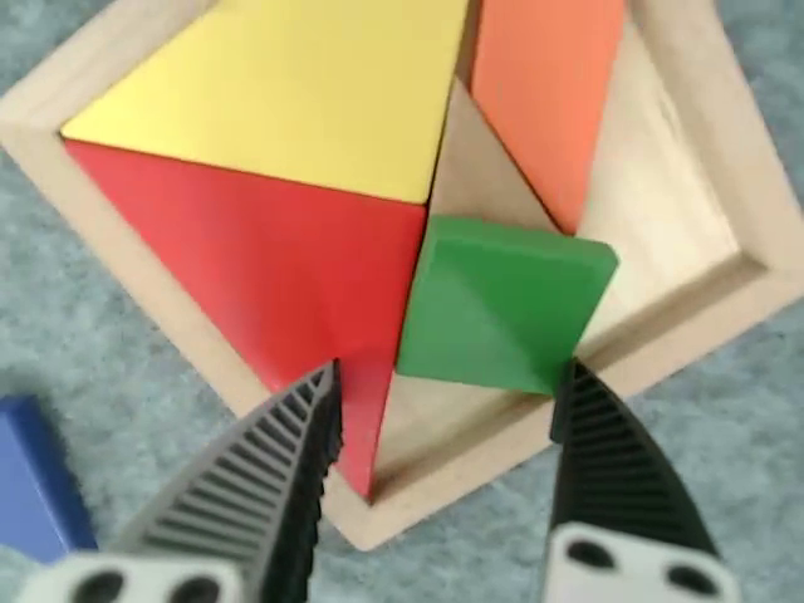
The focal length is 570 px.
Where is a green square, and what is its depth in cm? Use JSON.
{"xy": [503, 303], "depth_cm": 11.1}
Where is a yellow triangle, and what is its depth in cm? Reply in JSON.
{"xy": [290, 102], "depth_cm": 10.5}
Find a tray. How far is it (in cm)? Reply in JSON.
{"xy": [679, 324], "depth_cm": 12.5}
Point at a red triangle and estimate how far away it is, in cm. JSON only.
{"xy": [253, 264], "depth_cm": 11.4}
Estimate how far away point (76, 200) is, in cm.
11.0
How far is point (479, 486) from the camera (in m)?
0.137
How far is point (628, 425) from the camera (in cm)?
10.1
